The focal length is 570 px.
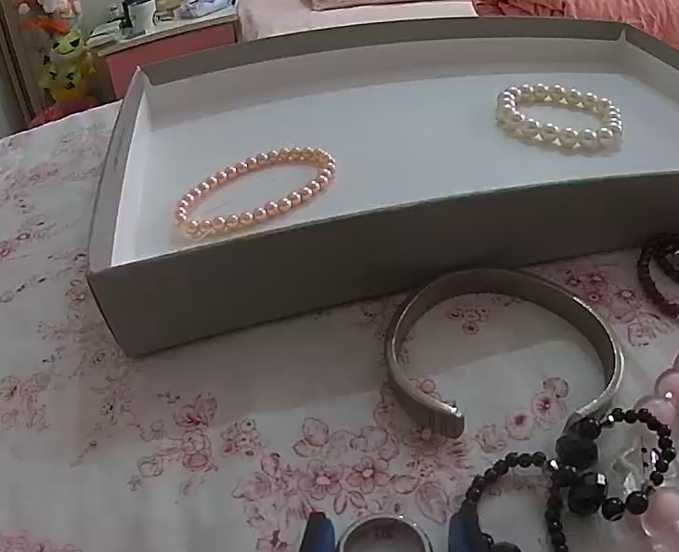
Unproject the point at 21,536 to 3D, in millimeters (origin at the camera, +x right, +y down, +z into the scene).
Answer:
(-88, 64, 125)

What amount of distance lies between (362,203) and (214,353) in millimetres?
87

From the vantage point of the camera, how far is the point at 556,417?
14.0cm

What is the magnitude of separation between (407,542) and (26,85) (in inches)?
90.57

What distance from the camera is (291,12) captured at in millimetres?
1614

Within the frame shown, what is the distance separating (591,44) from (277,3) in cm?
160.8

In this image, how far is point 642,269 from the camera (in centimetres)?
18.0

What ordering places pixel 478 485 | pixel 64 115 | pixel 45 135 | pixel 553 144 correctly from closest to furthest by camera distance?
pixel 478 485 → pixel 553 144 → pixel 45 135 → pixel 64 115

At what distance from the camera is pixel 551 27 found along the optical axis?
33.9 cm

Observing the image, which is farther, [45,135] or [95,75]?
[95,75]

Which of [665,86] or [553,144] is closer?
[553,144]

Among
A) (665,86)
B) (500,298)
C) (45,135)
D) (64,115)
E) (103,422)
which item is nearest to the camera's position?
(103,422)

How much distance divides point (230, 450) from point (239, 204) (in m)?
0.114

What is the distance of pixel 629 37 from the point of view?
34.3 centimetres

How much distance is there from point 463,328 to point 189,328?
0.082 meters

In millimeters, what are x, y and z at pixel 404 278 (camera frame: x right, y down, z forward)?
(20, 1, 175)

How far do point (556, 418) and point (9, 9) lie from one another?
7.269 feet

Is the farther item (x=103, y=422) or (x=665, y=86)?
(x=665, y=86)

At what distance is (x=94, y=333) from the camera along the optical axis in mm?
183

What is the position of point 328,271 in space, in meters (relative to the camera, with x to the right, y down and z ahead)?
(-0.003, -0.001, 0.166)

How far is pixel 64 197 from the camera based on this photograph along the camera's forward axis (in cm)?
26.5

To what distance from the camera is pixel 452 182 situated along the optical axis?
231 millimetres

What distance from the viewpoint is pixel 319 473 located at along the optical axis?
13.4cm
